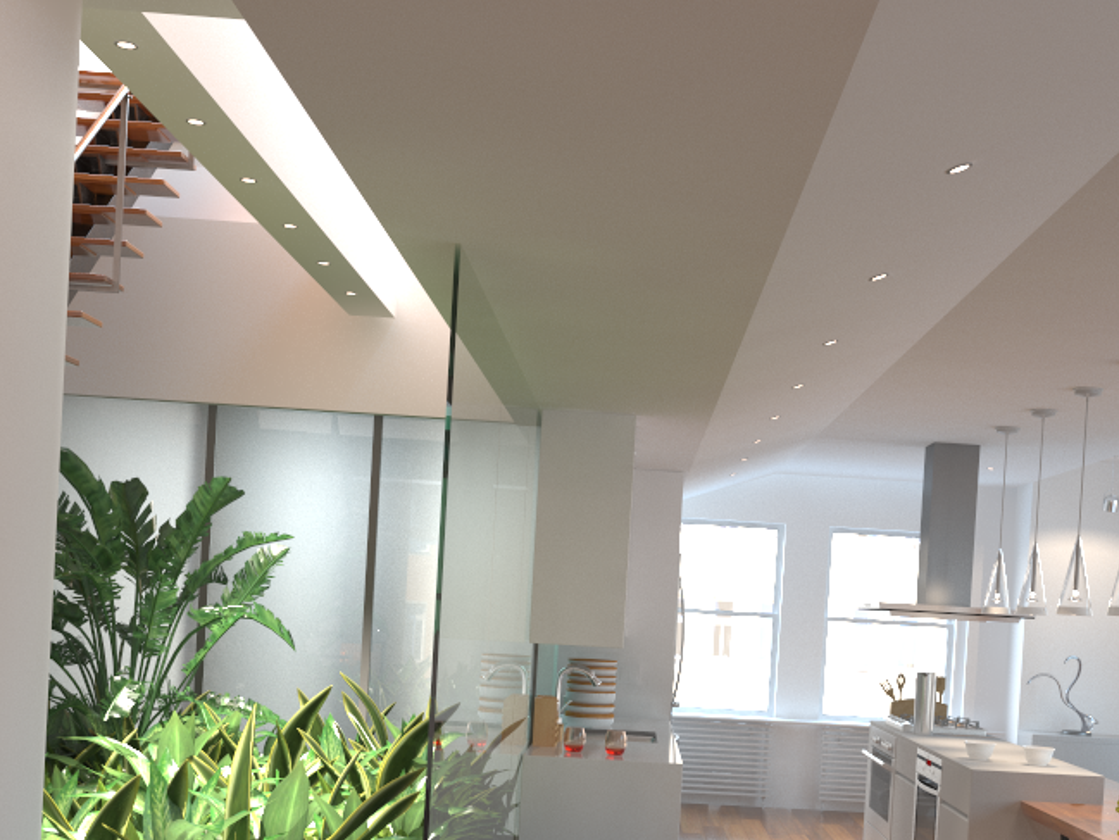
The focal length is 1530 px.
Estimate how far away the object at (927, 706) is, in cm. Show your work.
Opposite edges: (929, 670), (926, 734)
Real span ≈ 36.1 cm
Span in the image = √((929 - 926)² + (734 - 670)²) = 64 px
Depth = focal length × real span / span in the image = 1530 × 36.1 / 64 = 863.0 cm
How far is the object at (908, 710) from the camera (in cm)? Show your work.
Opposite edges: (889, 708), (948, 713)
Real span ≈ 37.3 cm
Span in the image = √((948 - 889)² + (713 - 708)²) = 59 px
Depth = focal length × real span / span in the image = 1530 × 37.3 / 59 = 967.3 cm
